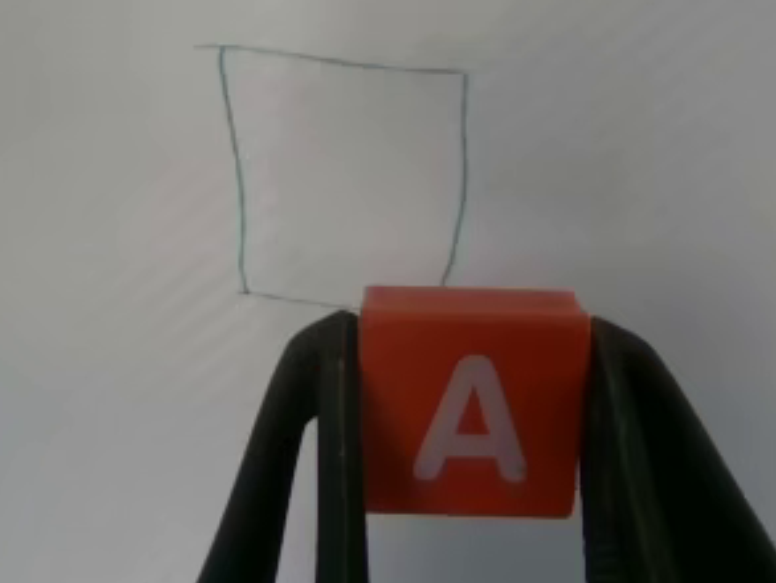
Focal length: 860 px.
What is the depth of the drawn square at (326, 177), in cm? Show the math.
True span ≈ 4.7 cm
Opposite edges: (237, 177), (467, 177)
Apparent span = 467 − 237 = 230 px
Distance = focal length × true span / apparent span = 860 × 4.7 / 230 = 17.6 cm
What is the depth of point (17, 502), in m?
0.19
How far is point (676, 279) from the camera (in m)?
0.18
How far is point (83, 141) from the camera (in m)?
0.17
